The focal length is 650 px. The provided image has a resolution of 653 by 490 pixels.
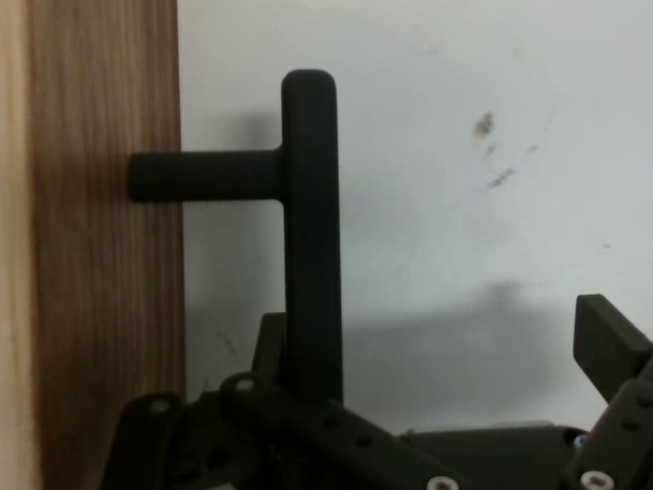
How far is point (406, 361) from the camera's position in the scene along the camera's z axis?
24.4cm

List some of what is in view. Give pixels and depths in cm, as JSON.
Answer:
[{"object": "handle", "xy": [310, 237], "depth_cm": 15.3}]

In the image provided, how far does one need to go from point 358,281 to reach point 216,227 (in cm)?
5.8

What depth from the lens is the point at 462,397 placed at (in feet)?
0.798

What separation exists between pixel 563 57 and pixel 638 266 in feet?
0.269

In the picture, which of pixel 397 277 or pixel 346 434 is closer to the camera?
pixel 346 434

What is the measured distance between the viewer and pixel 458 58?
0.806 ft

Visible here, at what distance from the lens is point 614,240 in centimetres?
24.0

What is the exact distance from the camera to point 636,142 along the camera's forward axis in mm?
240

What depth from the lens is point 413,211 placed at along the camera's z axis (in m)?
0.246

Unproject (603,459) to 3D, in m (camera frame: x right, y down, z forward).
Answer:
(0.041, 0.032, 0.098)

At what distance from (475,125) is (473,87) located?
0.048 feet

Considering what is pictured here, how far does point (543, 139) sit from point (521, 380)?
90mm

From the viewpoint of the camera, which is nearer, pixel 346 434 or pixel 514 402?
pixel 346 434

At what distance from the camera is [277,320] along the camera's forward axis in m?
0.175

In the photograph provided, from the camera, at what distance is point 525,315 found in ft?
0.795

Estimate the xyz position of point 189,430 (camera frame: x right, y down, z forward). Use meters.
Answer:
(-0.028, 0.037, 0.131)

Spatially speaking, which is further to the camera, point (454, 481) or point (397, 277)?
point (397, 277)
